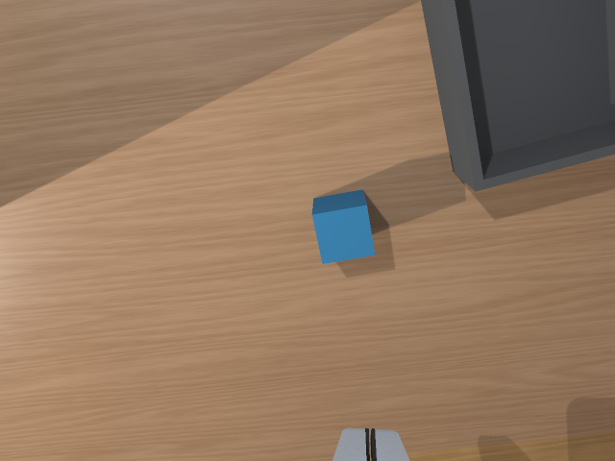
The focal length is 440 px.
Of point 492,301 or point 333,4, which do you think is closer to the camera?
point 333,4

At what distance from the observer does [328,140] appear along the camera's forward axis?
0.236 meters

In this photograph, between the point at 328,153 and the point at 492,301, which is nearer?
the point at 328,153

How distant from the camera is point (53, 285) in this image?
276mm

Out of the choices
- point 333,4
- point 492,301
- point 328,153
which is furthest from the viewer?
point 492,301

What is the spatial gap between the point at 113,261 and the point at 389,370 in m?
0.186

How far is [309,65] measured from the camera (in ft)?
0.732

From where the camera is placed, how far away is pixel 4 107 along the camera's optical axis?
23.8 centimetres

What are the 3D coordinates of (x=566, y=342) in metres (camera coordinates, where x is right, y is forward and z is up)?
(0.170, 0.277, -0.073)

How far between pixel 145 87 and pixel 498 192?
198mm

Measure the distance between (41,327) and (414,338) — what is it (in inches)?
9.28

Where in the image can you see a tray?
(553, 82)

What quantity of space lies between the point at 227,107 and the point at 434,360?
0.204 metres

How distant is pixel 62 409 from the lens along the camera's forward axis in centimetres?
31.2

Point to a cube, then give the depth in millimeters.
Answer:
(342, 227), 224 millimeters

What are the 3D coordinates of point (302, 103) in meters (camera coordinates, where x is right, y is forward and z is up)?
(-0.002, 0.230, 0.067)

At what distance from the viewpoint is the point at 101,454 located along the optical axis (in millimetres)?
326

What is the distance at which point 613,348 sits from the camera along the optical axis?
10.90 inches

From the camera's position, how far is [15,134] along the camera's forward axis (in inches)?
9.59
